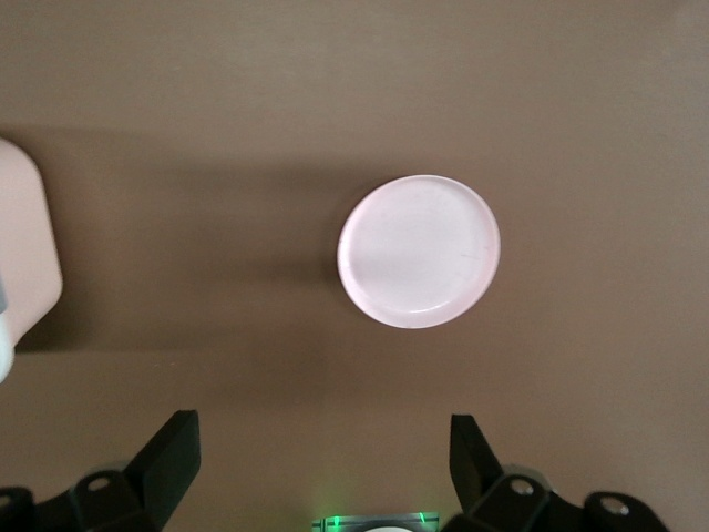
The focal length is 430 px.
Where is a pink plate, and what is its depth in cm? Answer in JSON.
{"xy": [418, 251], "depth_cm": 50.9}
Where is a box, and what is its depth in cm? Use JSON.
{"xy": [29, 255], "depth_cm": 40.9}
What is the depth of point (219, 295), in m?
0.51
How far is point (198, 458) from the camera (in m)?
0.16
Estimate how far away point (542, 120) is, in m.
0.47
